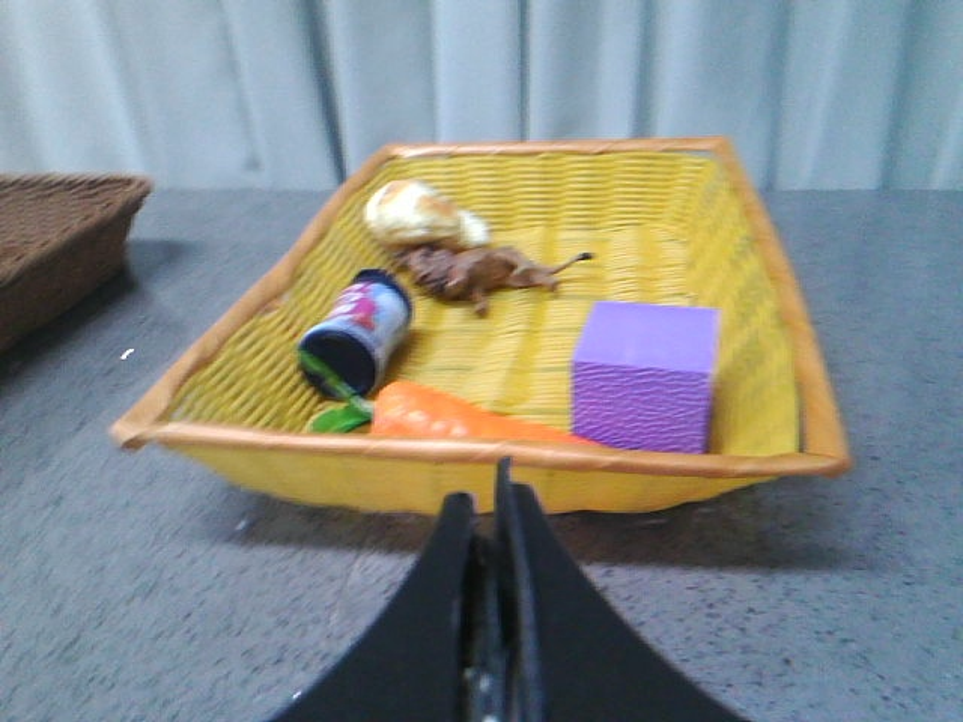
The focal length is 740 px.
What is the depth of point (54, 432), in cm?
42.7
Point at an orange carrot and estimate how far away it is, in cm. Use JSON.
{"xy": [410, 409], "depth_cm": 34.3}
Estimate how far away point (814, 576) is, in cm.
30.6
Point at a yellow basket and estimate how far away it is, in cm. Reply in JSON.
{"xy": [667, 211], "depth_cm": 59.6}
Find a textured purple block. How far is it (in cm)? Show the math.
Pixel: (643, 361)
Edge pixels: (574, 370), (710, 382)
Size in the image = √((710 − 574)² + (382 − 370)²) = 137 px
Actual size ≈ 5.7 cm
Depth = focal length × actual size / size in the image = 740 × 5.7 / 137 = 30.8 cm
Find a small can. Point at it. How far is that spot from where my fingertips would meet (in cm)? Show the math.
Where the fingertips would meet: at (495, 547), depth ≈ 11.7 cm
Small can: at (366, 324), depth ≈ 41.1 cm
Ahead = object depth − fingertip depth = 41.1 − 11.7 = 29.4 cm
Right of the fingertips ≈ -6.4 cm
Down from the fingertips ≈ -4.3 cm
Distance = √(ahead² + right² + down²) = √(29.4² + (-6.4)² + (-4.3)²) = 30.4 cm
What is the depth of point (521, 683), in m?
0.069
